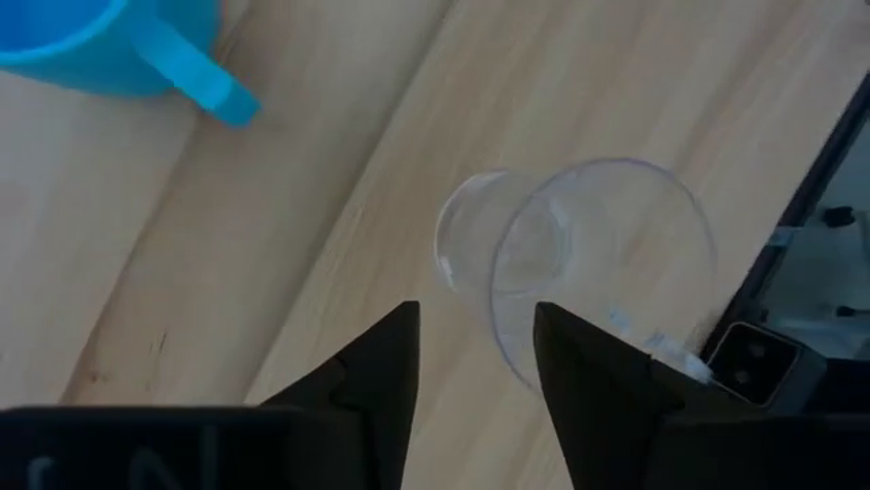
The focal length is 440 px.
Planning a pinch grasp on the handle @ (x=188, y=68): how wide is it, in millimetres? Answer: 13 millimetres
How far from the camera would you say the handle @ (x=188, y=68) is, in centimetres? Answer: 13.7 centimetres
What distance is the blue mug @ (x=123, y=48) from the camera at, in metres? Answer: 0.129 metres
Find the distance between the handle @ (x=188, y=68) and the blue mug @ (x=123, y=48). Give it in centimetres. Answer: 1.7 centimetres
